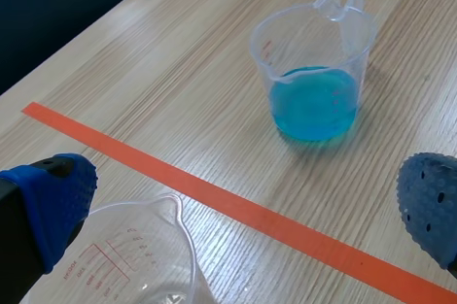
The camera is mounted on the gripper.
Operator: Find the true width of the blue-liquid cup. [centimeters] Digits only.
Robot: 7.6
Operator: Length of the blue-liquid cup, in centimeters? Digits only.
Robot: 11.1
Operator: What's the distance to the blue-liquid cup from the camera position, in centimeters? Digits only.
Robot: 34.5
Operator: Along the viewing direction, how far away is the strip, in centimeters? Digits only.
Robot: 23.4
